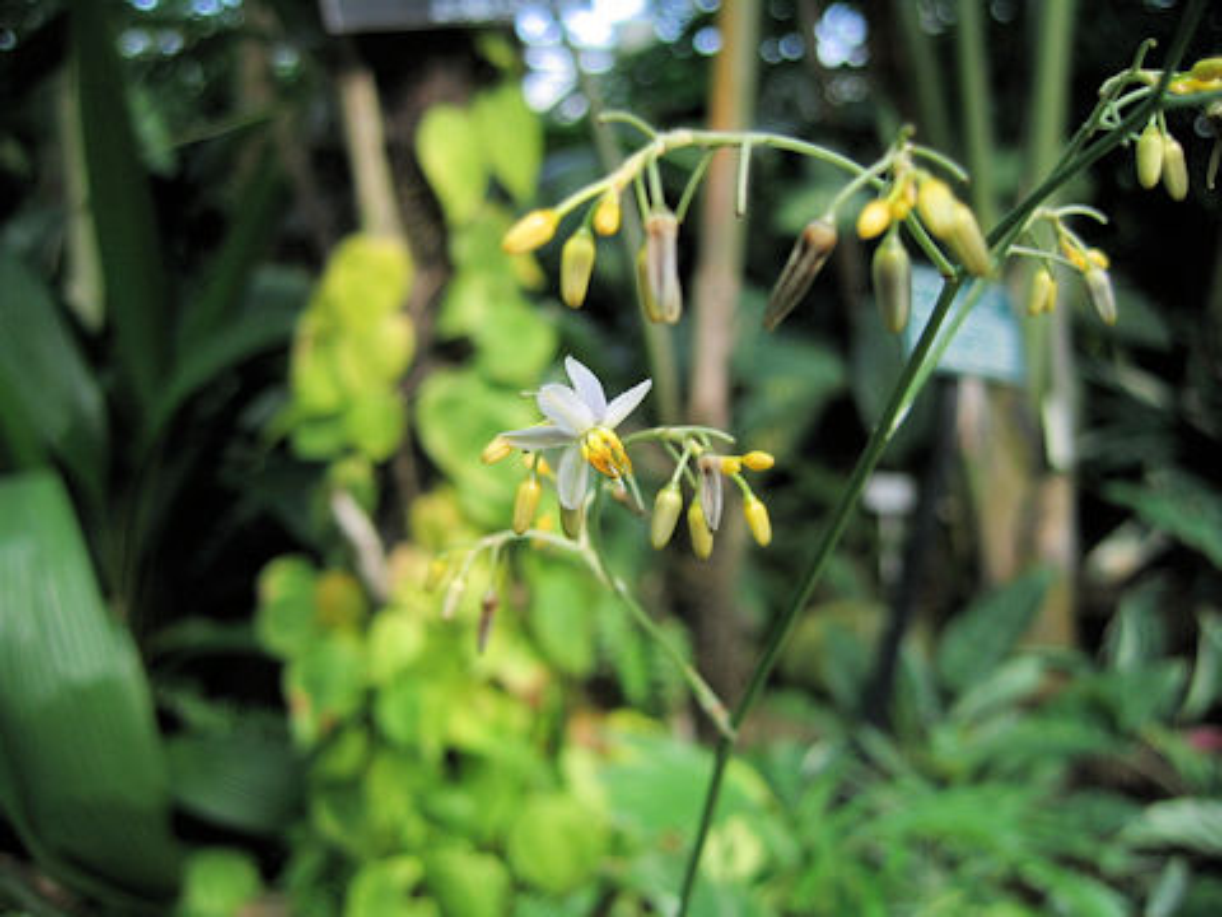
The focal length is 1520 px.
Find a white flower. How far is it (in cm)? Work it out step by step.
Pixel: (581, 431)
Edges: (561, 505), (596, 378)
Size in pixels = sqrt((596 - 561)**2 + (505 - 378)**2) = 132 px
Actual size ~ 1.5 cm
Distance from the camera = focal length * actual size / size in pixels = 1520 * 1.5 / 132 = 17.3 cm
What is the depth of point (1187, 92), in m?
0.17
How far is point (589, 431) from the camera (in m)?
0.17
